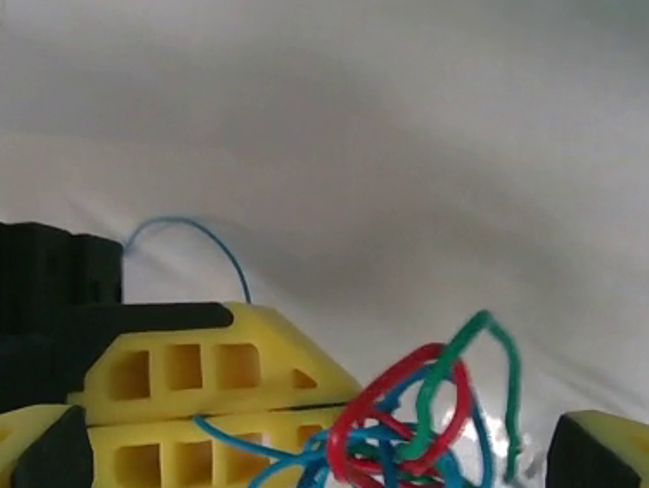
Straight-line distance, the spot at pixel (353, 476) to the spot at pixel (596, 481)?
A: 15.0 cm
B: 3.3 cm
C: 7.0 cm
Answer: C
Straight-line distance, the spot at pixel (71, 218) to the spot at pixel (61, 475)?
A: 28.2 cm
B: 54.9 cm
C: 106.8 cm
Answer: A
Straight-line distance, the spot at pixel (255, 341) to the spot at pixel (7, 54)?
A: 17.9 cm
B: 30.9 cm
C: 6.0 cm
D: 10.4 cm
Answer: B
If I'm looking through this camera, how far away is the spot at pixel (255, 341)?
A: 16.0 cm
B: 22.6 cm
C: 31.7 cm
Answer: A
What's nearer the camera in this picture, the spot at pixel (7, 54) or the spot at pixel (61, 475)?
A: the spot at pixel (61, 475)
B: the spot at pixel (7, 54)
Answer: A
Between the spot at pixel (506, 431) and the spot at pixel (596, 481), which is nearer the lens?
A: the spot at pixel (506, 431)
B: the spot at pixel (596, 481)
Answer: B
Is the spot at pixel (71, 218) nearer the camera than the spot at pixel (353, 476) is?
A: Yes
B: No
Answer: B
